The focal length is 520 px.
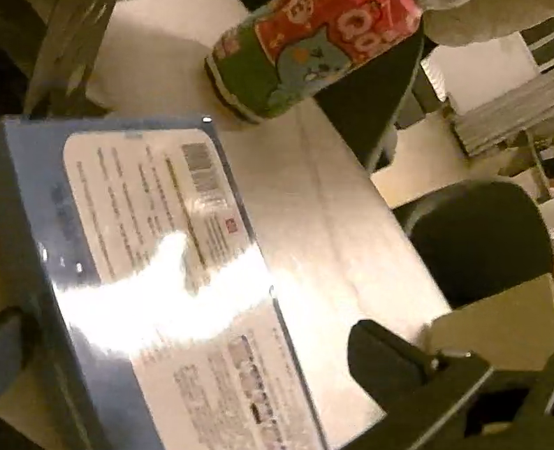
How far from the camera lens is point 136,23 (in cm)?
26.2

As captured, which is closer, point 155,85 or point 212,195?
point 212,195

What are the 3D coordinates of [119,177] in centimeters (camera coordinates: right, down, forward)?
(-5.2, -1.6, 16.6)

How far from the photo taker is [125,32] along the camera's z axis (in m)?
0.252

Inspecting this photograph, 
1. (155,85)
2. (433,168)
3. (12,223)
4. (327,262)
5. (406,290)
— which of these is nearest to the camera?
(12,223)

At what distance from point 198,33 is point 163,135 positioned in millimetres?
149

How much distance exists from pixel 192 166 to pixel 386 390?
116 millimetres

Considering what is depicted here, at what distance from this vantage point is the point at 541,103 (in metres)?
4.356

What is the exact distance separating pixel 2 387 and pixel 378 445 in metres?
0.085

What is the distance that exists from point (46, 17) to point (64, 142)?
90 mm

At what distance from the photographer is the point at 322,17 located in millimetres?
250

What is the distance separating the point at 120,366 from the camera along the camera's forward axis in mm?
142

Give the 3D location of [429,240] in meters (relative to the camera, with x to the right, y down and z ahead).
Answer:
(0.248, 0.025, 0.820)

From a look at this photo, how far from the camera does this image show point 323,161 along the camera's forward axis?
382 millimetres

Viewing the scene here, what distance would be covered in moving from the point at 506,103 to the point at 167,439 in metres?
5.033

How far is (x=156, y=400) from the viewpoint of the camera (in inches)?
5.81

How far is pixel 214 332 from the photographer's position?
0.581ft

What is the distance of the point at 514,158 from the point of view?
436.7cm

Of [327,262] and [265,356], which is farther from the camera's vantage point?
[327,262]

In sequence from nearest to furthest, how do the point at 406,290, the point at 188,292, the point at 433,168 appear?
the point at 188,292 < the point at 406,290 < the point at 433,168

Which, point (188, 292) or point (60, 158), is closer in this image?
point (60, 158)

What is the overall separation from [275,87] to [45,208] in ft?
0.565

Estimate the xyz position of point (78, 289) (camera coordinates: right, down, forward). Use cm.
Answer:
(-5.5, 1.9, 13.9)
